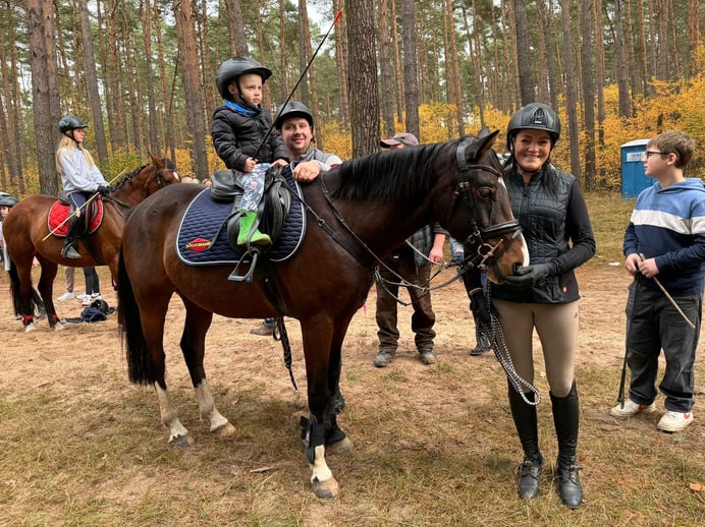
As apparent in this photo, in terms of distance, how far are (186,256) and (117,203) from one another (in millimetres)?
4034

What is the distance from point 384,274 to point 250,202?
226 cm

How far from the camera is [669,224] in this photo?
302 cm

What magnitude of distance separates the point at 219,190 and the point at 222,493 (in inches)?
77.2

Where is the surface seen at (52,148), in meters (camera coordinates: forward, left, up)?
(11.76, 7.70, 2.98)

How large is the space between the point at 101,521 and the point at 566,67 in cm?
1931

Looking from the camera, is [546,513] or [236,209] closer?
[546,513]

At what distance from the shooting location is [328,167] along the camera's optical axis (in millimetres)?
3435

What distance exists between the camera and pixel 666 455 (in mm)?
2842

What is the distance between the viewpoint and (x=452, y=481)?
2.74 m

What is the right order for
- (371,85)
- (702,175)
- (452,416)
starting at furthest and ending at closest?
1. (702,175)
2. (371,85)
3. (452,416)

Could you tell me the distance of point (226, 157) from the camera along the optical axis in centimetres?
319

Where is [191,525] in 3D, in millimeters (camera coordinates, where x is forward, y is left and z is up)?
(2509, 878, -1428)

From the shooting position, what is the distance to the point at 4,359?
549 centimetres

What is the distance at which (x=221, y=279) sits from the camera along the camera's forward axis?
10.0ft

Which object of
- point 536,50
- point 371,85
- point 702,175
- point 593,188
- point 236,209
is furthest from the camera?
point 536,50

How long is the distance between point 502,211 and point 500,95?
36271 mm

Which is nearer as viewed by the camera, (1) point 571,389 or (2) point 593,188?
(1) point 571,389

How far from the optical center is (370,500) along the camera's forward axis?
2661mm

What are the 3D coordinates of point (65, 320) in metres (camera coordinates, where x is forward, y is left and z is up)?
(7.09, 4.41, -0.88)

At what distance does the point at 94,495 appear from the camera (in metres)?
2.83

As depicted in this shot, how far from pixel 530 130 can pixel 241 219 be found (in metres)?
1.76

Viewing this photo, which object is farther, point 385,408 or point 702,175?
point 702,175
